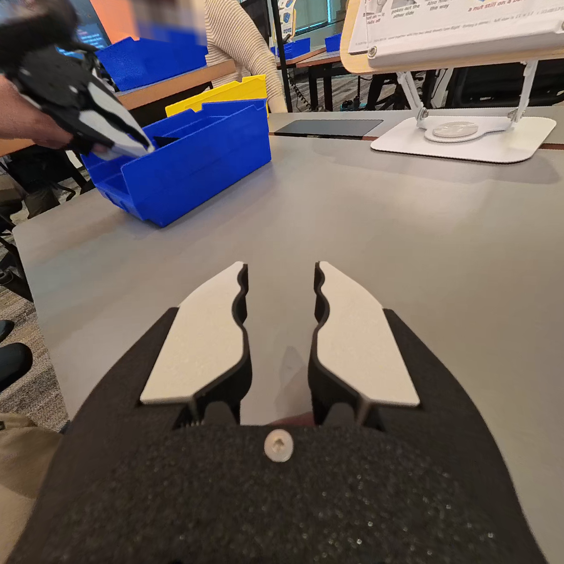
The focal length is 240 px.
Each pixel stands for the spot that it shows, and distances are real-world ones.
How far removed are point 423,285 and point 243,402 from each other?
18.1cm

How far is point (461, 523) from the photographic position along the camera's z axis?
0.040 meters

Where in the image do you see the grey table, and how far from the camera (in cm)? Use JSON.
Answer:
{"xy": [396, 243], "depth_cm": 25.4}

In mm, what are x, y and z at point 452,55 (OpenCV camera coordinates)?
(194, -258, 270)

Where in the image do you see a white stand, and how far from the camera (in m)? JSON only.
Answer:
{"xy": [464, 137], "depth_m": 0.370}

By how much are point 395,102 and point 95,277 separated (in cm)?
315.4

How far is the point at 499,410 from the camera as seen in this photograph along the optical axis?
141mm

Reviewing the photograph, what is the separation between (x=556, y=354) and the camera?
0.154m

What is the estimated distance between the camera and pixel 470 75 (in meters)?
1.226

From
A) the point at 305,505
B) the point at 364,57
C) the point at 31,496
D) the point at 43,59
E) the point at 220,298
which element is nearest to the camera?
the point at 305,505

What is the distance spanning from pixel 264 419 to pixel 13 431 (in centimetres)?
28.0

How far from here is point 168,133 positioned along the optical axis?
505mm

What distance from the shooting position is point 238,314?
0.095 meters

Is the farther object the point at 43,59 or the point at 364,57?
the point at 364,57

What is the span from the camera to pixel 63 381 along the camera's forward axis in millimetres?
218

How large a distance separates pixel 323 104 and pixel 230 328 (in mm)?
3965

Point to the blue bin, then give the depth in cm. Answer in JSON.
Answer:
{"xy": [195, 180], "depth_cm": 38.7}

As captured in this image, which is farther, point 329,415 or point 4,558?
point 4,558

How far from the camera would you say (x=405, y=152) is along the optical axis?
388 millimetres

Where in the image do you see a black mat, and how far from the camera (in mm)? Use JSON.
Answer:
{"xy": [329, 126], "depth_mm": 568}

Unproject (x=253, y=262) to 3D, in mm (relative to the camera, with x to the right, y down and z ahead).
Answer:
(-33, -23, 281)
